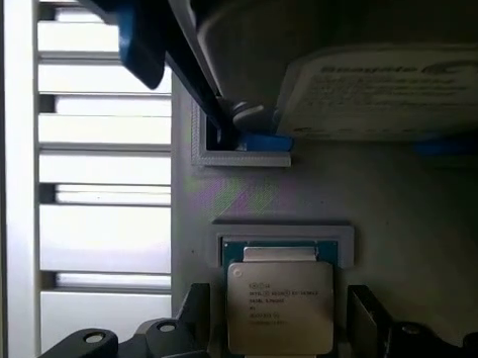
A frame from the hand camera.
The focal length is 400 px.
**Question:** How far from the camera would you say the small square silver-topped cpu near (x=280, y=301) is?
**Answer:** It's roughly 6.1 inches from the lens.

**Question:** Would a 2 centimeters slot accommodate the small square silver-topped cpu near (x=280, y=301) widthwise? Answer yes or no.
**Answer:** No.

